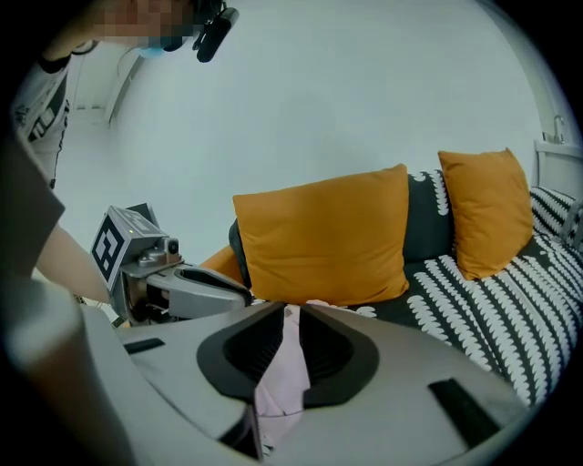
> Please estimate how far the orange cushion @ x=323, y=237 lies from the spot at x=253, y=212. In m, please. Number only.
0.205
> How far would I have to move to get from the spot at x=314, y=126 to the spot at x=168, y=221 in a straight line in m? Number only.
1.244
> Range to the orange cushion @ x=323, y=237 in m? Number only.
0.310
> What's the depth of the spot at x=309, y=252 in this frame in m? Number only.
0.322
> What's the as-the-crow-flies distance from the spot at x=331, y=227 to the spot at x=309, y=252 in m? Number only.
0.077
